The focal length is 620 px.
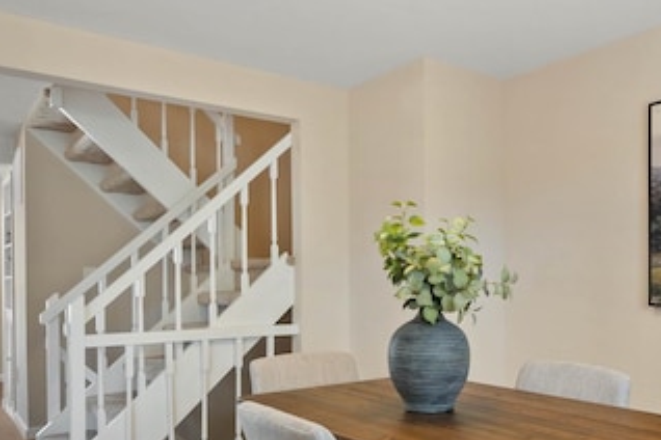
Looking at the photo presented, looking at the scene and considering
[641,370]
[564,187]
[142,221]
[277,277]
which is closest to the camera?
[641,370]

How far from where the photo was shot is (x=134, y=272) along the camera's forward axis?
328 centimetres

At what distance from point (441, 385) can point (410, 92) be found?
2.09 meters

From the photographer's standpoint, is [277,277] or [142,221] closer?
[277,277]

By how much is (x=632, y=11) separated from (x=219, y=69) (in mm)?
2054

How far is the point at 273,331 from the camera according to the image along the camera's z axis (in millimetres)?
3572

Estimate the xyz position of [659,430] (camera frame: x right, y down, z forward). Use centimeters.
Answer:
(79, 51, 134)

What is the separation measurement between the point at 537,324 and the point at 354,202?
1.30 metres

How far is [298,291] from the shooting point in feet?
11.9

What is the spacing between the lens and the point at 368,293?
3.54 m

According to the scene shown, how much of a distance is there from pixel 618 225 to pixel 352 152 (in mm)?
1642

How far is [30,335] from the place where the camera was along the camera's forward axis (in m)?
5.00

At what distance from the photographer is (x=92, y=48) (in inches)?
124

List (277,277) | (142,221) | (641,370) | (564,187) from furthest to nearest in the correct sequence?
(142,221) → (277,277) → (564,187) → (641,370)

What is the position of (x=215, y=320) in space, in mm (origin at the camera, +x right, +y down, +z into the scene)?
(-616, 571, 3517)

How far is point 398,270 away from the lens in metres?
1.72

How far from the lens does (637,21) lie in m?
2.69

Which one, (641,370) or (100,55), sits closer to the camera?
(641,370)

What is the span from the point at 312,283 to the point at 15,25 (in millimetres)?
1810

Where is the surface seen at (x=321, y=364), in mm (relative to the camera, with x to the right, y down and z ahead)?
(-28, 571, 2404)

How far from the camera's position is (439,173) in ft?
10.7

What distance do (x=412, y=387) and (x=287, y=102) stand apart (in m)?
2.35
